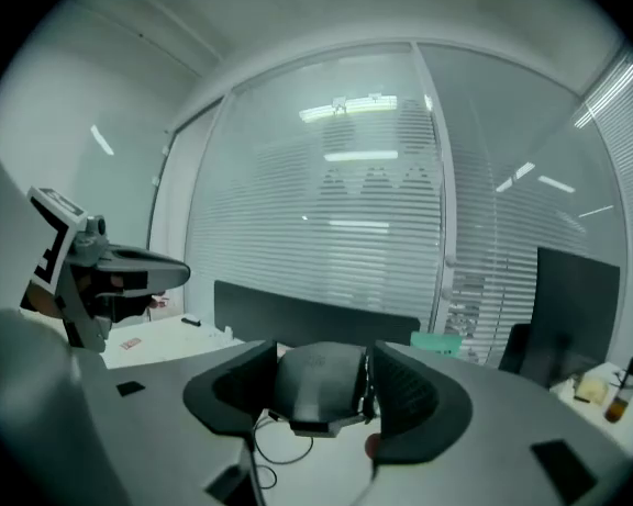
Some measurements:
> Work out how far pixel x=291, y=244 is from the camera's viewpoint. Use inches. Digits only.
24.5
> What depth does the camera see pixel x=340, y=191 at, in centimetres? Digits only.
56.9
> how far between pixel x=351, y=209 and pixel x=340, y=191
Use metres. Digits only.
0.079
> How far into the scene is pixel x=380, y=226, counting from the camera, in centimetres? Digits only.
51.0
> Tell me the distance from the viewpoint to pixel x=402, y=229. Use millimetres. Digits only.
484
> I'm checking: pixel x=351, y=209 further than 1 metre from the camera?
Nope.
